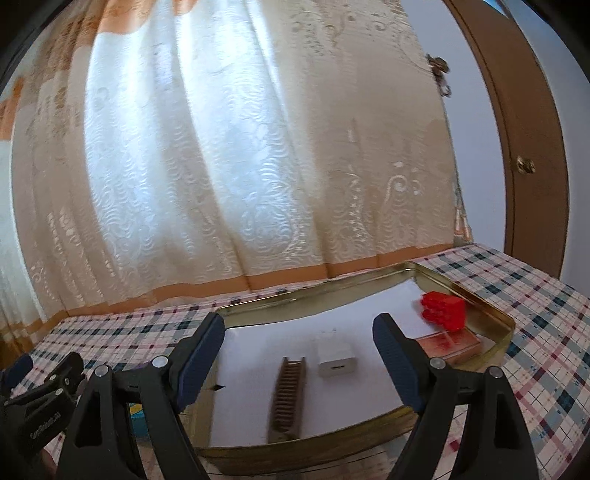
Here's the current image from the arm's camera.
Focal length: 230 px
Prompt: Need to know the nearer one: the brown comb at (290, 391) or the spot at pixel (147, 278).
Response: The brown comb at (290, 391).

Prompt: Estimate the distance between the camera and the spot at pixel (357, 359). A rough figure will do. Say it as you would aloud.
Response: Twenty-one centimetres.

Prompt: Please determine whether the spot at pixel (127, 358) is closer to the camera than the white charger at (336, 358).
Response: No.

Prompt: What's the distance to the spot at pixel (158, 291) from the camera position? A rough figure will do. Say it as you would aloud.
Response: Forty-two centimetres.

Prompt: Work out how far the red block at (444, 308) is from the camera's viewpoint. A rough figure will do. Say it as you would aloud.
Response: Nineteen centimetres.

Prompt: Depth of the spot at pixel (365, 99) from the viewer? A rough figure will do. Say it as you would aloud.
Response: Thirty-one centimetres.

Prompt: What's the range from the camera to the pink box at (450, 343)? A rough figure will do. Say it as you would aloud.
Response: Seventeen centimetres.

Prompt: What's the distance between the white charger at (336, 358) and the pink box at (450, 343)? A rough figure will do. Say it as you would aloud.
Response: Twelve centimetres.

